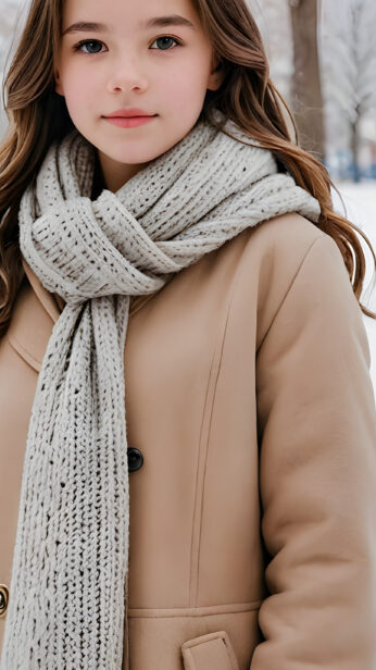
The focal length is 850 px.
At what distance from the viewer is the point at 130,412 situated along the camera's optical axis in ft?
4.29

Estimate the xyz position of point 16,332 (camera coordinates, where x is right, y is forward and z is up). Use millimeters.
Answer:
(-292, 1437, 5)

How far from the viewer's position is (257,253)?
1.28 m

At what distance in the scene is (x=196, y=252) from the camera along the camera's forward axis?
50.9 inches

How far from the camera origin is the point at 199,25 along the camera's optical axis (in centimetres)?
135

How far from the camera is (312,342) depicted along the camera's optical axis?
1234mm

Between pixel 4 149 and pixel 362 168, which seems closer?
pixel 4 149

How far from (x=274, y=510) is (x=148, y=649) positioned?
0.89 feet

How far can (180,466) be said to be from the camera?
4.17 feet

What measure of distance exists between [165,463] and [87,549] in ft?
0.55

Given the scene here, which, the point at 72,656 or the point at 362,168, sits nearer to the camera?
the point at 72,656

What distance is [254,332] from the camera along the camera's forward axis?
1260 millimetres

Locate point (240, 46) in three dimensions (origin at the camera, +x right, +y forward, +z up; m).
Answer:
(0.09, 1.40, 0.49)

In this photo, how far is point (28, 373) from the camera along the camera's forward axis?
1.40 metres

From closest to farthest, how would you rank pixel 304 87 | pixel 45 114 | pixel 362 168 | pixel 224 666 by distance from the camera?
pixel 224 666 → pixel 45 114 → pixel 304 87 → pixel 362 168

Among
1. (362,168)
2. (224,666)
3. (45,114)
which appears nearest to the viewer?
(224,666)

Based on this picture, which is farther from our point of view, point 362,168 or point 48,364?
point 362,168

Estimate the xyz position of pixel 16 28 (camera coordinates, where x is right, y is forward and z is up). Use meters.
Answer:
(-0.33, 1.58, 0.59)

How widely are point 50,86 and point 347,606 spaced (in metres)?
0.98

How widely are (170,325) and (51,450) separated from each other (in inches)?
10.3

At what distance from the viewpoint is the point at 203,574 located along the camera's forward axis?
1260mm

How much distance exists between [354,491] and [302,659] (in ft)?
0.76

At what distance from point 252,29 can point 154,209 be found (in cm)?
38
